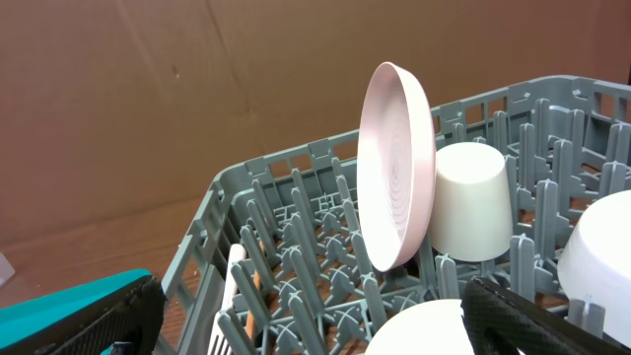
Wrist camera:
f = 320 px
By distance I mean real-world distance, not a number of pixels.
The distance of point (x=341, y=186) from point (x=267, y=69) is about 29.7 cm.
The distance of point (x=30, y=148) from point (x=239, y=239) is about 51.4 cm.
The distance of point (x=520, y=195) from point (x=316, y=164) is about 25.3 cm.
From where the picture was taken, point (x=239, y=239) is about 43.1 cm away.
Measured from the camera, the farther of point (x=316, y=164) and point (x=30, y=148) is point (x=30, y=148).
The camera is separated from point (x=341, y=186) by 36.5 cm.
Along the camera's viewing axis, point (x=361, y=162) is 37.6 cm out.
